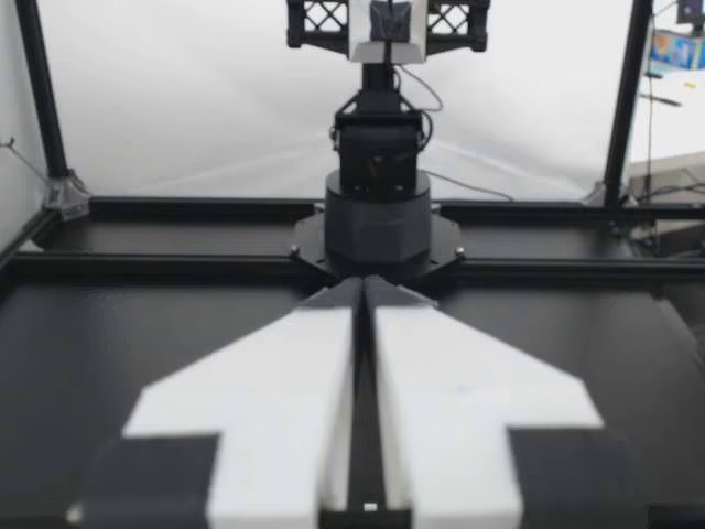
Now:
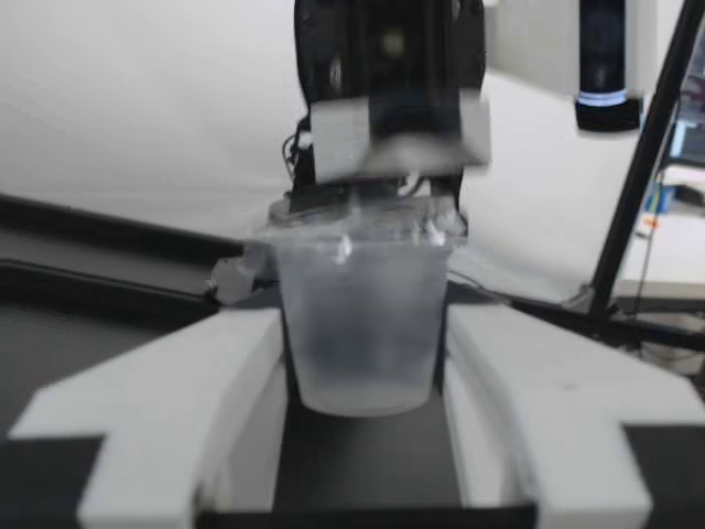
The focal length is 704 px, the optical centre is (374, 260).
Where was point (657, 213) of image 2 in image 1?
[697, 69]
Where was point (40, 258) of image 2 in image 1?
[169, 246]
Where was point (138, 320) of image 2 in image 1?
[248, 283]
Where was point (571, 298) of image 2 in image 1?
[588, 194]
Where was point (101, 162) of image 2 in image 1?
[191, 151]
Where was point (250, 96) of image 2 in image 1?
[295, 72]
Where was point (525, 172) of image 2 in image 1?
[536, 92]
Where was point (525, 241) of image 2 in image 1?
[547, 149]
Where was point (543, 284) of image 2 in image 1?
[566, 183]
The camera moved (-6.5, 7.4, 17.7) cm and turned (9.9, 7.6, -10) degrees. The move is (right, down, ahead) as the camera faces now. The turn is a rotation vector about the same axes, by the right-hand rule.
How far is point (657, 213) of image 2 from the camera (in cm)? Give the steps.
In image 1: (697, 69)
Lens distortion: small
Without the rotation = (697, 69) rotated by (-9.9, -7.6, 10) degrees = (599, 247)
Parallax in x = 599 − 657 = -58 px
Pixels from centre = 599 − 374 = 225 px
Depth = (focal length × move right − pixels from centre × move ahead) ÷ parallax = (704 × (-6.5) − 225 × 17.7) ÷ (-58) = (-4576 − 3982.5) ÷ (-58) = -8558.5 ÷ (-58) = 147.6 cm
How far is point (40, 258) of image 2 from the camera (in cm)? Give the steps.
In image 1: (169, 246)
Lens distortion: small
Without the rotation = (169, 246) rotated by (-9.9, -7.6, 10) degrees = (56, 324)
Parallax in y = 324 − 258 = 66 px
Pixels from centre = 324 − 260 = 64 px
Depth = (focal length × move down − pixels from centre × move ahead) ÷ parallax = (704 × 7.4 − 64 × 17.7) ÷ 66 = (5209.6 − 1132.8) ÷ 66 = 4076.8 ÷ 66 = 61.8 cm
